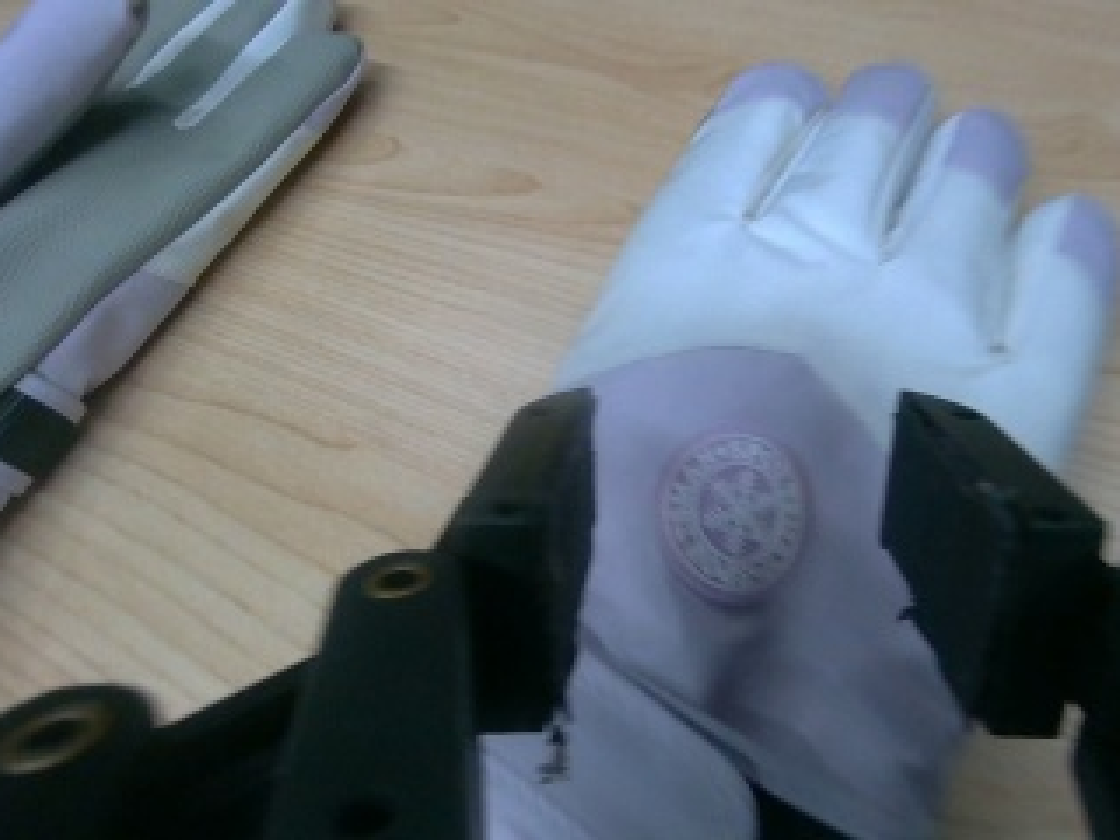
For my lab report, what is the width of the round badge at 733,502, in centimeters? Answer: Approx. 2.4 cm
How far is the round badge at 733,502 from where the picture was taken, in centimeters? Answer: Approx. 12.5 cm
